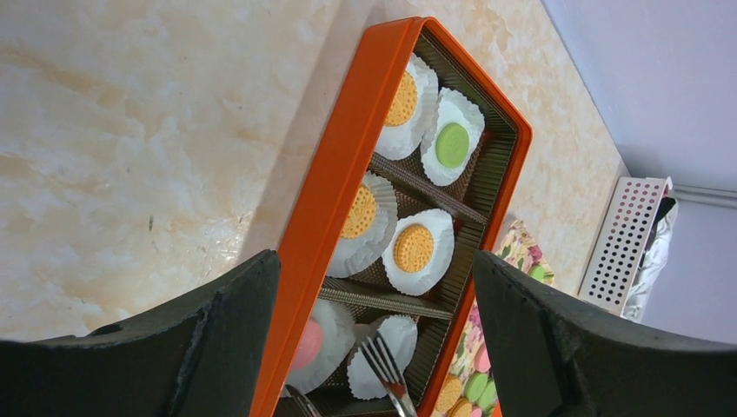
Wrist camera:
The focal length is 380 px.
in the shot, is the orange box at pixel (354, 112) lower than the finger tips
No.
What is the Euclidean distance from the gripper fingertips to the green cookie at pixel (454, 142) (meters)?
Approx. 0.262 meters.
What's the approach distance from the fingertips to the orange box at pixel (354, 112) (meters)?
Approx. 0.149 meters.
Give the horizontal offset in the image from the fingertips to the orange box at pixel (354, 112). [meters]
Left: 0.015 meters.
